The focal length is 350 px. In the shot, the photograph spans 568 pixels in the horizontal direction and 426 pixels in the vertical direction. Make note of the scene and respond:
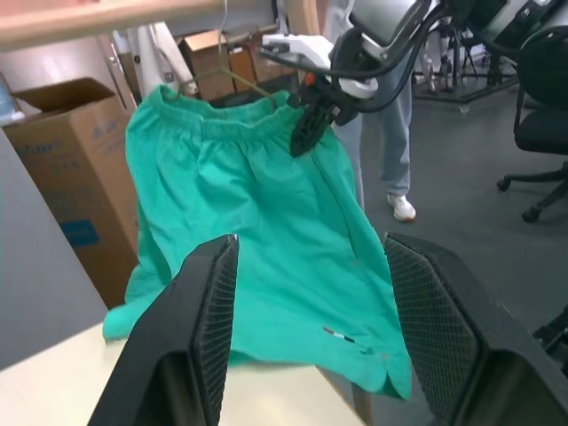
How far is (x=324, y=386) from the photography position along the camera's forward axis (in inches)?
11.81

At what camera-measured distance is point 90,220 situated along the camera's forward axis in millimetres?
932

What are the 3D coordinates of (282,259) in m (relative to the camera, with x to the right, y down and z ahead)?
(-0.002, 0.053, 0.417)

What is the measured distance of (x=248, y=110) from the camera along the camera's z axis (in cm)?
42.0

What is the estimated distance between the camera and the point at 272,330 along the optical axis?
36.2 centimetres

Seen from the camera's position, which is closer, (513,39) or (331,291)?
(513,39)

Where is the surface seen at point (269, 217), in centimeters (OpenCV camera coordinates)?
(-1.8, 0.3, 42.8)

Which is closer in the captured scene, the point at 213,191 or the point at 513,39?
the point at 513,39

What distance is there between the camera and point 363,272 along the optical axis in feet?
1.33

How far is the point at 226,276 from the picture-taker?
0.08 m

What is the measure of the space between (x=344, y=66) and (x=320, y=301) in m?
0.25

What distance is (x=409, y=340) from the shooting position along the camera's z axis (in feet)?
0.29

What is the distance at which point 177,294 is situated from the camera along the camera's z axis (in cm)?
7.1

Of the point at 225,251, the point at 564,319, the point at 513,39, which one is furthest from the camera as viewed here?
the point at 564,319

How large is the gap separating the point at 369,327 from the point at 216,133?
28.3 cm

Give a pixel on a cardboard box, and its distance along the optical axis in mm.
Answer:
(67, 169), 871 mm

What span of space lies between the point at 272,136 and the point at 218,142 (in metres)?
0.07

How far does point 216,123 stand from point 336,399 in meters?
0.32

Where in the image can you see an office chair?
[540,124]
